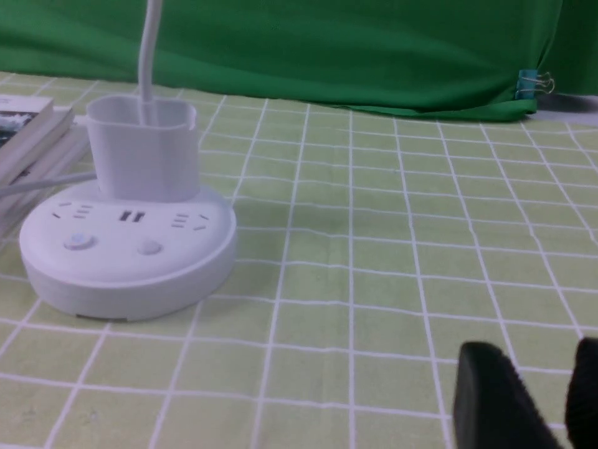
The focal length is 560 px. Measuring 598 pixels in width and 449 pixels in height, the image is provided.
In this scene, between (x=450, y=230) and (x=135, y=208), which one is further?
(x=450, y=230)

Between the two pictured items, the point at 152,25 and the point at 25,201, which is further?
the point at 25,201

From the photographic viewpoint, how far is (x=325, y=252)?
415 mm

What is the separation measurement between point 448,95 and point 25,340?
0.505m

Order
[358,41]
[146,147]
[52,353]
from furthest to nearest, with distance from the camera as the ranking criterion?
1. [358,41]
2. [146,147]
3. [52,353]

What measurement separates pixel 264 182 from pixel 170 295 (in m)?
0.178

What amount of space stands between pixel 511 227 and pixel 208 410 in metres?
0.290

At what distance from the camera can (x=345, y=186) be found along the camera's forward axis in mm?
502

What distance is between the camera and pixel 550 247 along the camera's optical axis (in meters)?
0.435

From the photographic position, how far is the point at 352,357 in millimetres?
328

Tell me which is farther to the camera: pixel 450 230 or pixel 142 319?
pixel 450 230

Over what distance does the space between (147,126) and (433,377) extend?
233mm

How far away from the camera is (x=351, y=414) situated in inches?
11.63

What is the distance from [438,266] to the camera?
40.8cm

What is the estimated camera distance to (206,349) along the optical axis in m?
0.328

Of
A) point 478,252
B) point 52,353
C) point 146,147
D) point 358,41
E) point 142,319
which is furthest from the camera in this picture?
point 358,41

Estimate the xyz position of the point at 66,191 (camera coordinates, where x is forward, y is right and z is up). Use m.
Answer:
(0.401, -0.160, 0.022)

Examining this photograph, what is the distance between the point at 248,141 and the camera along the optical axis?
566 millimetres

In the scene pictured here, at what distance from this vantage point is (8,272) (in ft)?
1.230

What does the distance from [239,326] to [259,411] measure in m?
0.064

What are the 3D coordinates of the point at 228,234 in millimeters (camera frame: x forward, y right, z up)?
(377, -46, -6)

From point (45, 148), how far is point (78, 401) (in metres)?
0.273

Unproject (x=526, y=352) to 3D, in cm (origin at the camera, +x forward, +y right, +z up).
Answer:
(33.9, 14.0, -7.8)
